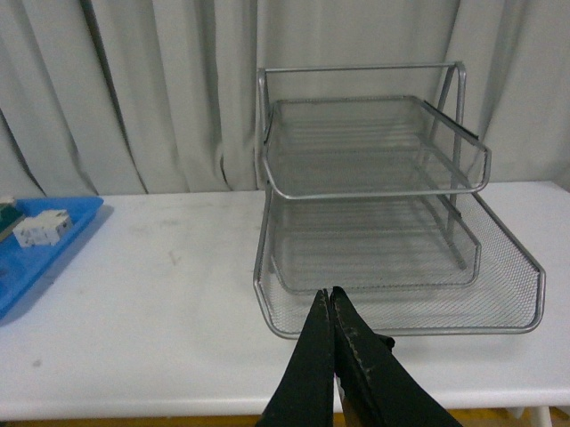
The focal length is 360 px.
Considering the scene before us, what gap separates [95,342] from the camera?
0.434m

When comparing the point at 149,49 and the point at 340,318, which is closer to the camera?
the point at 340,318

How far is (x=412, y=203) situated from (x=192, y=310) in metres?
0.456

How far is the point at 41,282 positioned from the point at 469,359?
0.595m

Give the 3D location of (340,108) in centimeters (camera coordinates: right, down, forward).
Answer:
(10.7, -21.4, 68.9)

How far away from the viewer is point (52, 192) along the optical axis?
2.467ft

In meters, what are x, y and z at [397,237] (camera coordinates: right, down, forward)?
(0.189, 0.033, 0.599)

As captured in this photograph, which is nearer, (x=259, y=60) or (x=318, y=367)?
(x=318, y=367)

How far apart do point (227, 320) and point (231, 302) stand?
1.30 inches

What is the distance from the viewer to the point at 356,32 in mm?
610

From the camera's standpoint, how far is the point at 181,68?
0.603m

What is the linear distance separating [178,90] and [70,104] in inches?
7.91

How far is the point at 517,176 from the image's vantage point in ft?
2.373

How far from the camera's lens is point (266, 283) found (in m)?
0.345

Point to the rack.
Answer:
[374, 190]

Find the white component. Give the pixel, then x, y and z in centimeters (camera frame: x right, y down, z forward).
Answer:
(44, 228), at (-39.9, 1.7, 58.0)

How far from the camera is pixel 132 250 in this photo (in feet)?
1.946

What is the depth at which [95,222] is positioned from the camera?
66.6 cm

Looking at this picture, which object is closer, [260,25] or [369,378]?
[369,378]
